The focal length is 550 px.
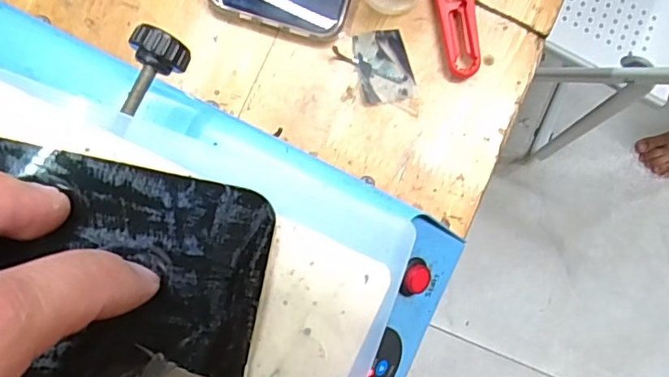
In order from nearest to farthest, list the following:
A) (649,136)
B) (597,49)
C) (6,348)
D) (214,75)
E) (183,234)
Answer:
(6,348), (183,234), (214,75), (597,49), (649,136)

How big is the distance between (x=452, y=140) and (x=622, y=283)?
35.19 inches

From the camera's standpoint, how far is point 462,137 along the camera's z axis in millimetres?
303

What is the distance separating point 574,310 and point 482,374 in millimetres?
211

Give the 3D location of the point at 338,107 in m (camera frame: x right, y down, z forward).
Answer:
(0.002, -0.044, 0.297)

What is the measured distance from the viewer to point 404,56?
299 millimetres

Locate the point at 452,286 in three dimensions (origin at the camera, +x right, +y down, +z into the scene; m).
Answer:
(0.217, 0.180, 1.005)

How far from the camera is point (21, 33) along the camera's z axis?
0.203m

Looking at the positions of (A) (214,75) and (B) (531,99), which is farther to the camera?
(B) (531,99)

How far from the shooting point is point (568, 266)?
1.026 metres

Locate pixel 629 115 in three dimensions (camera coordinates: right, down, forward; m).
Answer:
(0.527, -0.130, 0.976)

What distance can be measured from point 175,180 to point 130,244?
0.022 m

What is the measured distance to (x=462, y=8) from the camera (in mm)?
294

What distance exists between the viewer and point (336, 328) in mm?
160

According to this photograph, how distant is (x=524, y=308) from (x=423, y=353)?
0.208 m

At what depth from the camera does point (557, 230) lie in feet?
3.344

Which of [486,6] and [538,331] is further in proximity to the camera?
[538,331]

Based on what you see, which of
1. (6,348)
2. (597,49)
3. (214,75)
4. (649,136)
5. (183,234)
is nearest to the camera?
(6,348)

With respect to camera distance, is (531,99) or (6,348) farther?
(531,99)

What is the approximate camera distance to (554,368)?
1020 mm

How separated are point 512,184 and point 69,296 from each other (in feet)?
3.179

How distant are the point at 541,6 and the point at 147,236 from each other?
256mm

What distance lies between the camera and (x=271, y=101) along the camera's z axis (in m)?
0.294
